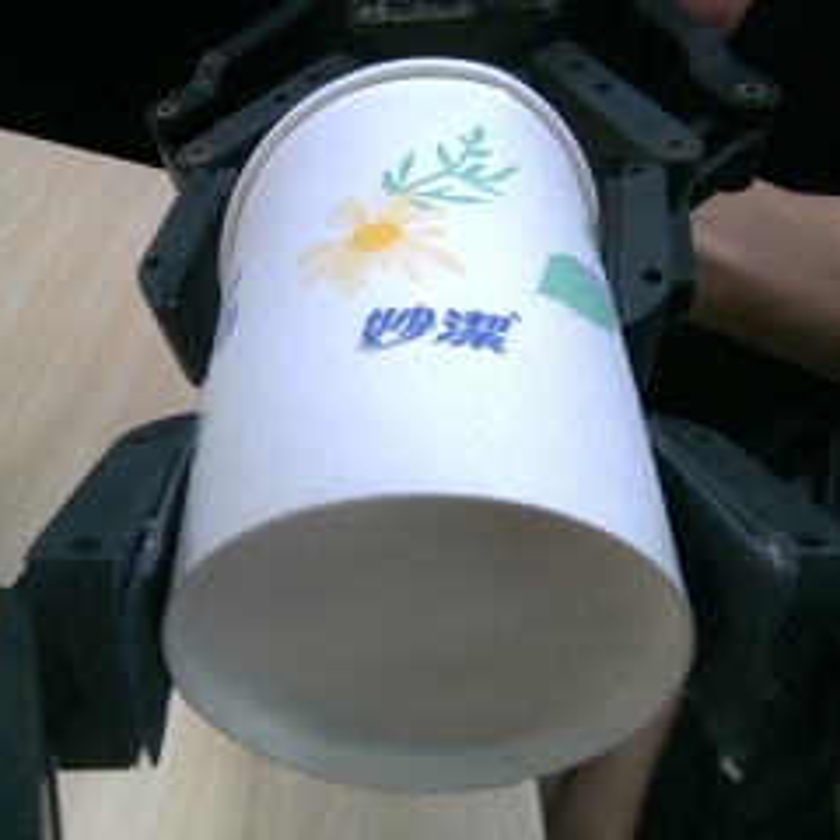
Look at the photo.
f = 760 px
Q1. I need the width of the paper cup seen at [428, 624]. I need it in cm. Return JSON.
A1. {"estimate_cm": 4.4}

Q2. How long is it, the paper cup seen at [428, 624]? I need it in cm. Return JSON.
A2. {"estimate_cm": 9.1}

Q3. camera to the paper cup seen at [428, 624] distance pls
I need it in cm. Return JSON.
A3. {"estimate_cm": 6.8}

